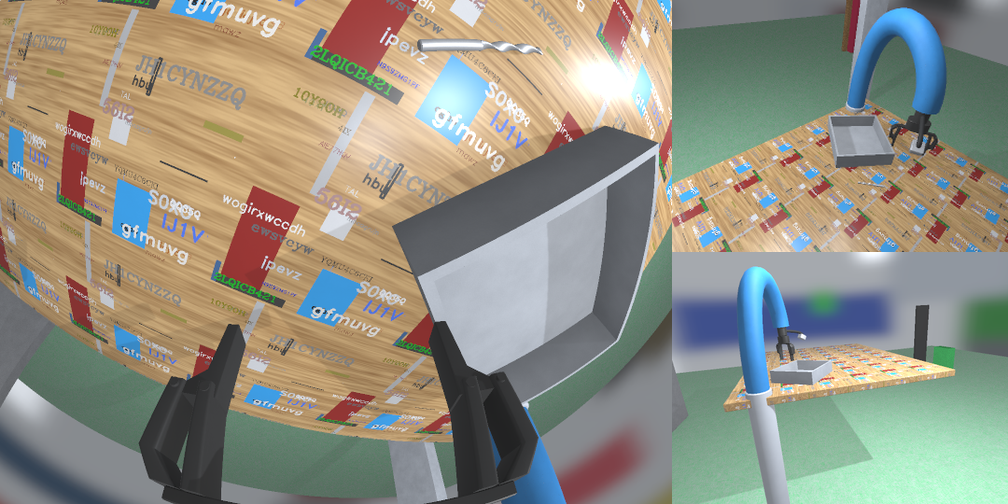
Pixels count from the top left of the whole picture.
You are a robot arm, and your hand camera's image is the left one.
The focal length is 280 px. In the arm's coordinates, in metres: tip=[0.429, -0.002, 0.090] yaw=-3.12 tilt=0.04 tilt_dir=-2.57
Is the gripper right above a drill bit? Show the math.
Drill bit: pixel (473, 46)
Going straight down, the gripper lands at: (332, 273)
Error right in the picture ≈ 0.077 m
Error up in the picture ≈ 0.142 m
Picture right, in the arm's axes = (cos(yaw), sin(yaw)) = (cos(-3.12), sin(-3.12)) = (-1.000, -0.022)
Picture up, in the arm's axes = (-sin(yaw), cos(yaw)) = (0.022, -1.000)
Move = error right * picture right + error up * picture up = 0.077 * (-1.000, -0.022) + 0.142 * (0.022, -1.000) = (-0.074, -0.144) m
Goal = tip + move = (0.429, -0.002) + (-0.074, -0.144) = (0.355, -0.146) m
Distance to move = sqrt((-0.074)^2 + (-0.144)^2) = 0.162 m
Lined up (within 0.02 m)? 0.162 >= 0.02, so no
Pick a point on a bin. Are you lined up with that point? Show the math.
Bin: pixel (548, 272)
Going straight down, the gripper lands at: (332, 273)
Error right in the picture ≈ 0.182 m
Error up in the picture ≈ -0.010 m
Picture right, in the arm's axes = (cos(yaw), sin(yaw)) = (cos(-3.12), sin(-3.12)) = (-1.000, -0.022)
Picture up, in the arm's axes = (-sin(yaw), cos(yaw)) = (0.022, -1.000)
Move = error right * picture right + error up * picture up = 0.182 * (-1.000, -0.022) + (-0.010) * (0.022, -1.000) = (-0.182, 0.006) m
Goal = tip + move = (0.429, -0.002) + (-0.182, 0.006) = (0.247, 0.004) m
Distance to move = sqrt((-0.182)^2 + 0.006^2) = 0.182 m
Lined up (within 0.02 m)? 0.182 >= 0.02, so no
